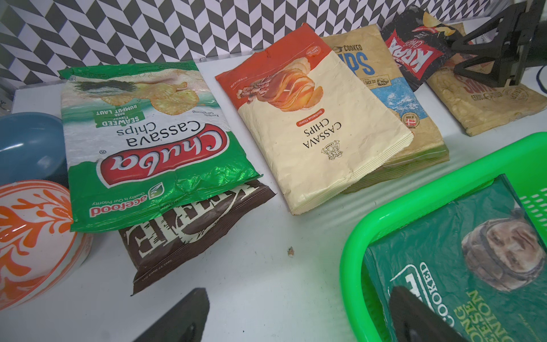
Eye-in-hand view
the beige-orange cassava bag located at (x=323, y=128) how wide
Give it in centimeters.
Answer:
About 19.2 cm across.
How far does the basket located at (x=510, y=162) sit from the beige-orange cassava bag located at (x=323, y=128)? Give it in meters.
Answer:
I get 0.211 m.
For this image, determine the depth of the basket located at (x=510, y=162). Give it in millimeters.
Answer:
About 204 mm.
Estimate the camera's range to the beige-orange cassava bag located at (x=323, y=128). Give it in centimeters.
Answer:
It's roughly 29.8 cm from the lens.
